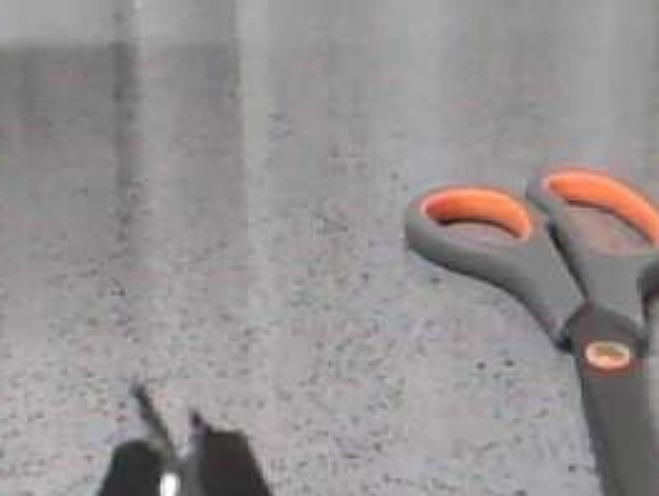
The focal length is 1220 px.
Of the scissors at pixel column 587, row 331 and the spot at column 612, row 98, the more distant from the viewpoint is the spot at column 612, row 98.
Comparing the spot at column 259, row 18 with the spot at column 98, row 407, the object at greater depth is the spot at column 259, row 18.
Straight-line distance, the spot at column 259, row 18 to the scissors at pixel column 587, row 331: fourteen inches.
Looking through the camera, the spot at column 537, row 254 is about fourteen inches away.
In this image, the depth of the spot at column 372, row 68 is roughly twenty-two inches.
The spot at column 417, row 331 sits thirteen inches from the camera.
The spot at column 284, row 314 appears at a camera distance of fourteen inches.
